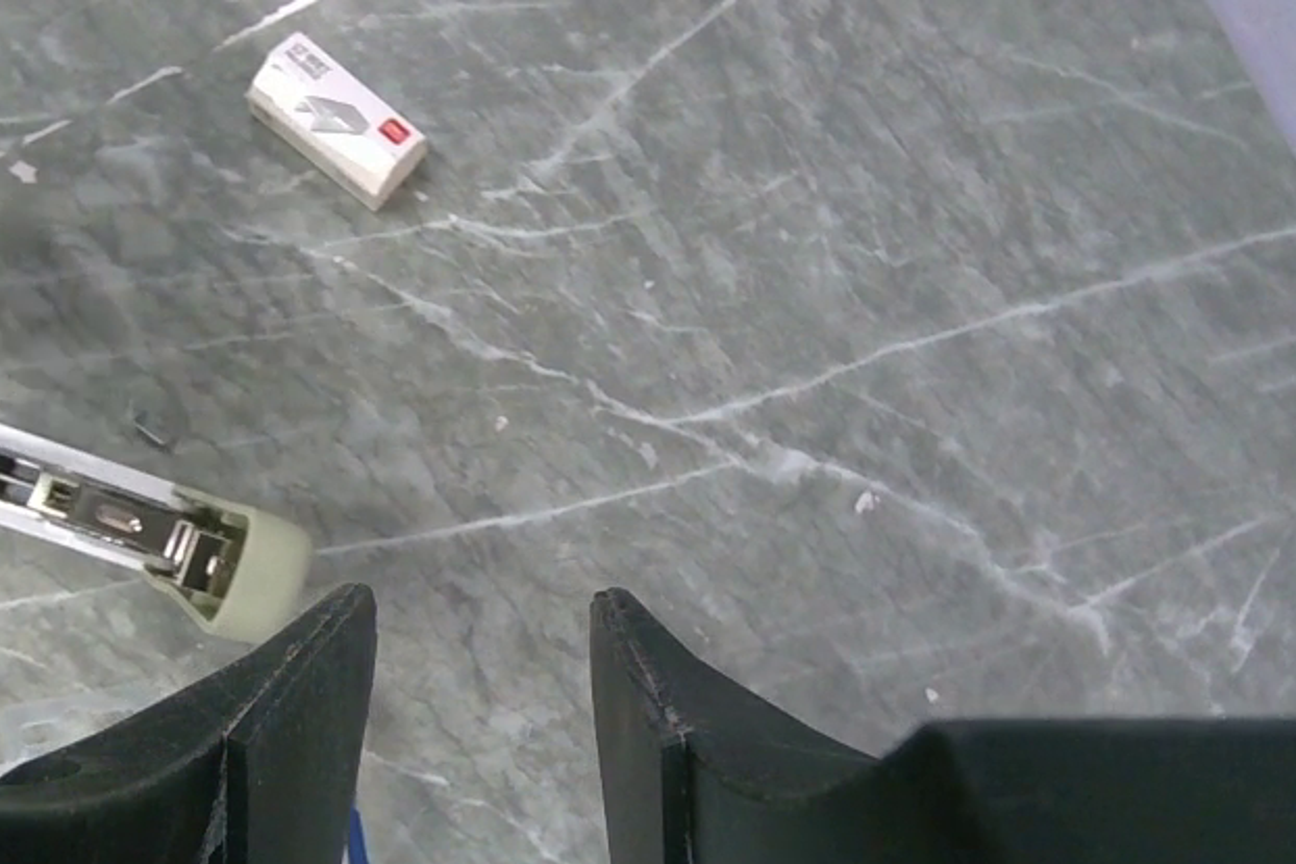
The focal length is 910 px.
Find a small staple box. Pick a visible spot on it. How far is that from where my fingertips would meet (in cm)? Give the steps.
Where the fingertips would meet: pixel (481, 609), depth ≈ 14.9 cm
Small staple box: pixel (313, 103), depth ≈ 29.2 cm
Ahead = object depth − fingertip depth = 29.2 − 14.9 = 14.3 cm
Right of the fingertips ≈ -6.0 cm
Down from the fingertips ≈ -14.6 cm
Distance = √(ahead² + right² + down²) = √(14.3² + (-6.0)² + (-14.6)²) = 21.3 cm
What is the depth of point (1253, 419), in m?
0.37
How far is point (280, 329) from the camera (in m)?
0.31
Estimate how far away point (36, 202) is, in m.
0.30
